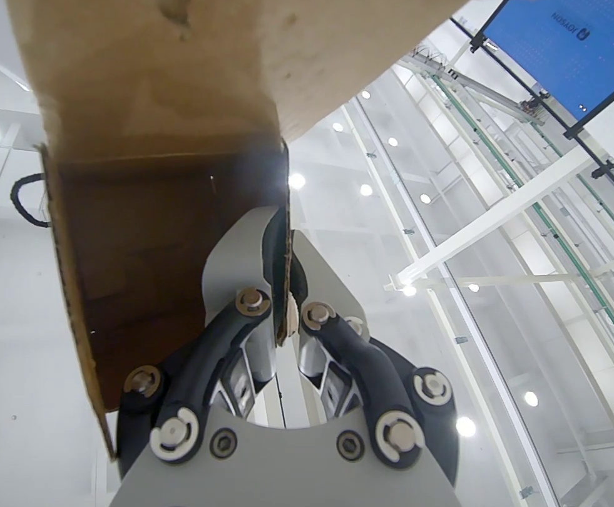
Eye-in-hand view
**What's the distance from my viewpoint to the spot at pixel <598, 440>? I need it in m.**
4.195 metres.

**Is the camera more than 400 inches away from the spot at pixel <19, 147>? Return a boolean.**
False

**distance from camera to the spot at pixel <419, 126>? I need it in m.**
6.308 metres.

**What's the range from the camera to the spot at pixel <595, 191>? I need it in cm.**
508.1 centimetres.

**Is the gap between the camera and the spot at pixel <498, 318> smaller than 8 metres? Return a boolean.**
True

